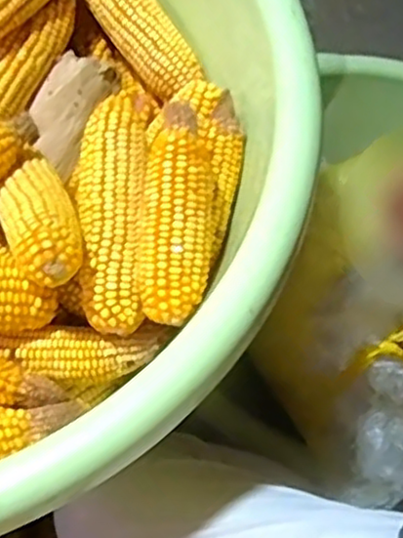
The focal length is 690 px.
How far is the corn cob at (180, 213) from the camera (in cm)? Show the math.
Edges: (186, 104), (170, 326)
Actual size ≈ 14.2 cm
Size in pixels = √((186 - 170)² + (326 - 104)²) = 223 px
Distance from the camera = focal length × actual size / size in pixels = 690 × 14.2 / 223 = 43.9 cm
